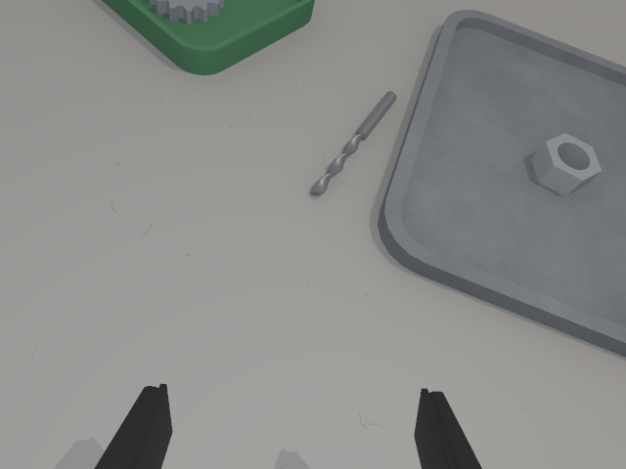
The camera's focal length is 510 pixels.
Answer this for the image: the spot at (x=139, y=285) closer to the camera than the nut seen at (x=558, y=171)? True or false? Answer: True.
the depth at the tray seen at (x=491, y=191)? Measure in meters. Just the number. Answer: 0.243
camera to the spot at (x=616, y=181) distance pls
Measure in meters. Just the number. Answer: 0.263
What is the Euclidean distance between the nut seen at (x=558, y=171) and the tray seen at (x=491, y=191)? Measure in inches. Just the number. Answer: 1.3
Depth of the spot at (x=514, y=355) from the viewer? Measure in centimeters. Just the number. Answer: 20.5
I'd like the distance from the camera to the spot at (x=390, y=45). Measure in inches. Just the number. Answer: 11.4
